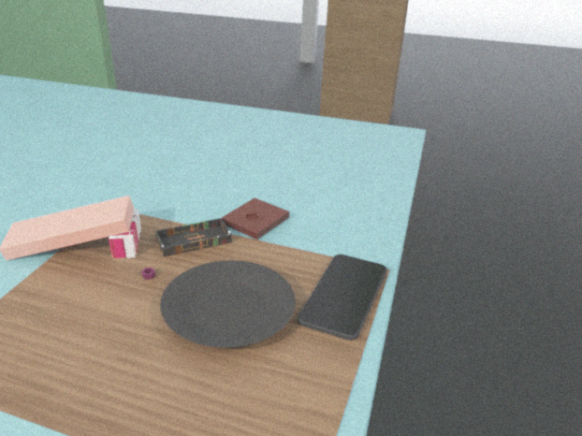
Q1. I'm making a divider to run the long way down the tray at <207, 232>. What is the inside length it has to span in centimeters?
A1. 9.7 centimeters

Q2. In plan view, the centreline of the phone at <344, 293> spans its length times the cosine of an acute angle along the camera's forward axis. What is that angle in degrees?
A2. 21°

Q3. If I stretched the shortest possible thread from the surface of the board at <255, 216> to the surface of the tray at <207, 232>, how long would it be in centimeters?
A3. 0.5 centimeters

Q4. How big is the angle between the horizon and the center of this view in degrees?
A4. 31°

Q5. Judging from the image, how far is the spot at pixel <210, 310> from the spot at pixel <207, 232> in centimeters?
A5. 18.1 centimeters

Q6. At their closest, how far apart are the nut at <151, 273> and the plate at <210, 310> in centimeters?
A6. 4.0 centimeters

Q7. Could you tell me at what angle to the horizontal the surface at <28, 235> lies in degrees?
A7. 13°

